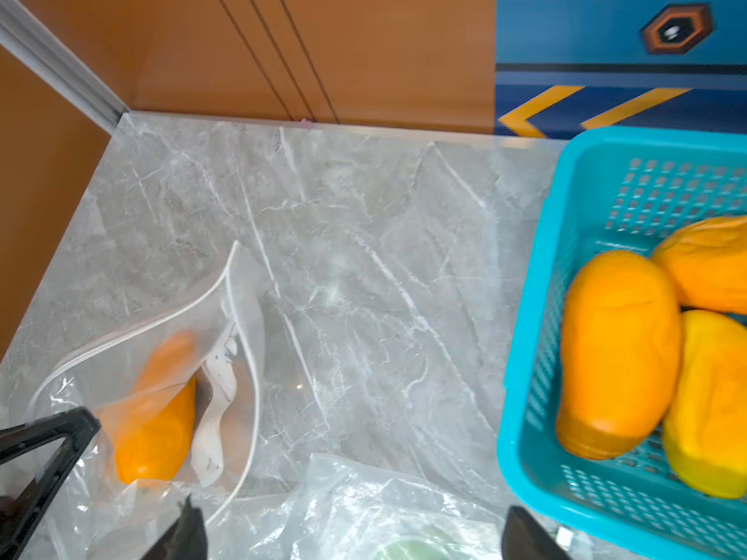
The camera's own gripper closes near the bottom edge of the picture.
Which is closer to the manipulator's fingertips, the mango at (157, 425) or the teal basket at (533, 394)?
The teal basket

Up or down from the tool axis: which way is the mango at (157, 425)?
Down

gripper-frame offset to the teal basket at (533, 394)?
Right 12.8 cm, down 10.8 cm, forward 17.8 cm

